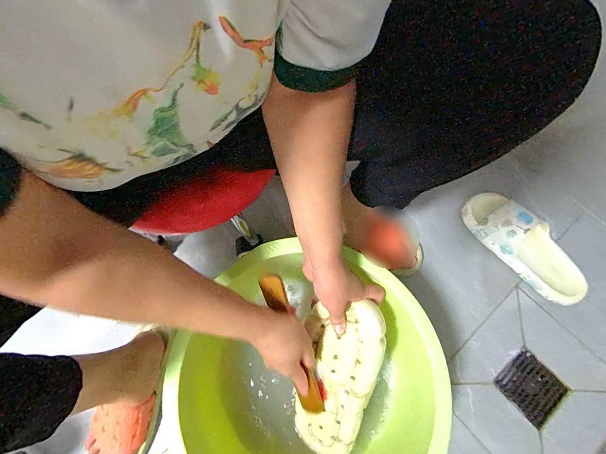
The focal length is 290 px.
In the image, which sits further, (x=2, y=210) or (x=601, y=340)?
(x=601, y=340)

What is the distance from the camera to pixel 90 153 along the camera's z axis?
0.596ft

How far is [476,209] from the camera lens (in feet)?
2.022

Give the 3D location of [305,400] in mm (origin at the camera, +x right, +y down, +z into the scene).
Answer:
(3, 266, 445)

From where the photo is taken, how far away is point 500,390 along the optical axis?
1.761ft

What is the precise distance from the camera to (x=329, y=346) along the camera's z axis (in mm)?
435

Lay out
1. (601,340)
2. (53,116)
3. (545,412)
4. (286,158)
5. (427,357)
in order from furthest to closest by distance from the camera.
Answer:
(601,340), (545,412), (427,357), (286,158), (53,116)

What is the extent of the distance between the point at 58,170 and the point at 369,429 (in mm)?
545

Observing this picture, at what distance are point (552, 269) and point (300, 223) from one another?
1.788ft

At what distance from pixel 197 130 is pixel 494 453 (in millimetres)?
670

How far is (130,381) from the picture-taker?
0.475 m

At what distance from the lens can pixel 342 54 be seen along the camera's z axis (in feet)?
0.731

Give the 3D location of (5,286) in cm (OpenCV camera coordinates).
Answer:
(-20.4, 4.1, 19.9)

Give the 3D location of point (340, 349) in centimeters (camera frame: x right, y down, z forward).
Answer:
(5.6, 18.0, 42.8)

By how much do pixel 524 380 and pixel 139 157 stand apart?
70.9cm

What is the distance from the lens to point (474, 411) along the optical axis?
1.711ft

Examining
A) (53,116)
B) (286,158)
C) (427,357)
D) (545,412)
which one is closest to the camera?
(53,116)

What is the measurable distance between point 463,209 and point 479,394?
1.186 ft

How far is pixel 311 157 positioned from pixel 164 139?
0.146 m

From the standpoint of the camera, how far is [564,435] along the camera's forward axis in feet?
1.672

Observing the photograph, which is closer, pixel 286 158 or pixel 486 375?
pixel 286 158

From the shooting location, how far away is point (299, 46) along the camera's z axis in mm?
207

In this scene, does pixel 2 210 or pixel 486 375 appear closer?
pixel 2 210
